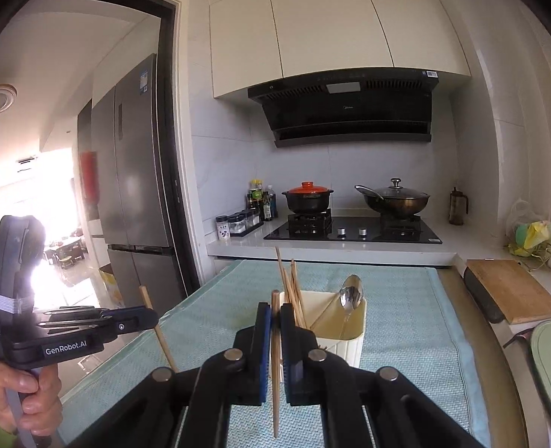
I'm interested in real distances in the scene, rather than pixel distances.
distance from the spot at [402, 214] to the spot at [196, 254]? 90.1 centimetres
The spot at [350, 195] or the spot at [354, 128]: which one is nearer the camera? The spot at [354, 128]
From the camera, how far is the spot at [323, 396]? 5.6 centimetres
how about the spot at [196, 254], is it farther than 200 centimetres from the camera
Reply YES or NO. NO
